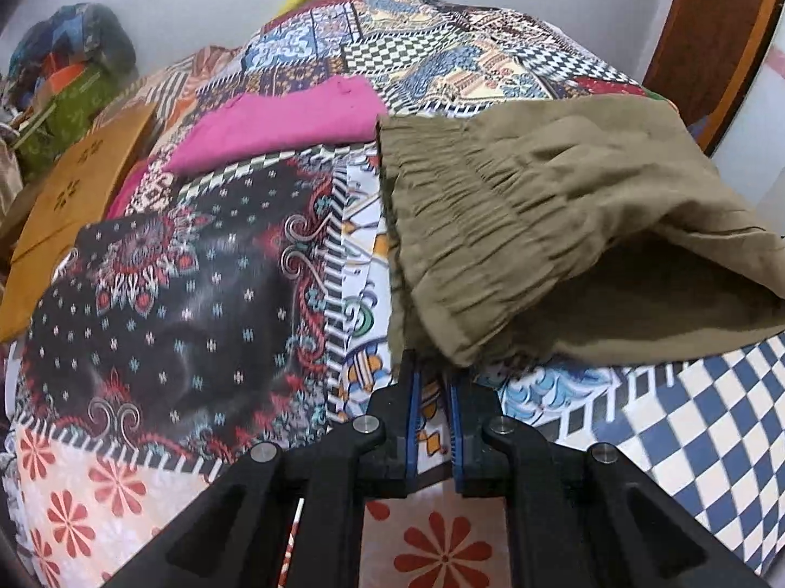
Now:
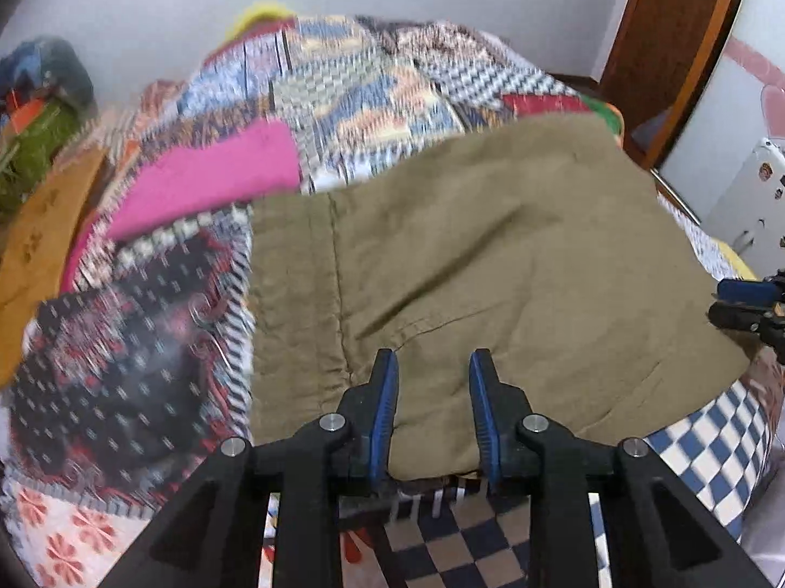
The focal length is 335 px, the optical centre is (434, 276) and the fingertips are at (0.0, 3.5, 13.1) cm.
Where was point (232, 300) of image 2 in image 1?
[331, 225]
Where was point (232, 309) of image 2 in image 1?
[330, 234]
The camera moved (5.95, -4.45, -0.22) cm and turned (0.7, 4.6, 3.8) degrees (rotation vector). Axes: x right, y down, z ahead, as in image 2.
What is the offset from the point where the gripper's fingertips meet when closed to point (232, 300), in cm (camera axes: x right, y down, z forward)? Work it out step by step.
In image 1: (331, 225)
Lens distortion: too large to triangulate
Estimated depth ≈ 21.2 cm
Right of the camera ≈ -14.8 cm
Down from the camera ≈ 1.8 cm
From the fingertips = (right, down, depth) − fingertips = (-14.8, 1.8, 21.2) − (0.0, 3.5, 13.1) = (-14.8, -1.7, 8.1) cm
If I closed now, would that point be between the fingertips? no
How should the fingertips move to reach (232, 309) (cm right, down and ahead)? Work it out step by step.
In image 1: (330, 234)
Lens distortion: too large to triangulate
Estimated depth ≈ 21.0 cm
Right of the camera ≈ -14.7 cm
Down from the camera ≈ 2.4 cm
From the fingertips = (right, down, depth) − fingertips = (-14.7, 2.4, 21.0) − (0.0, 3.5, 13.1) = (-14.7, -1.1, 7.9) cm
If I closed now, would that point be between the fingertips? no
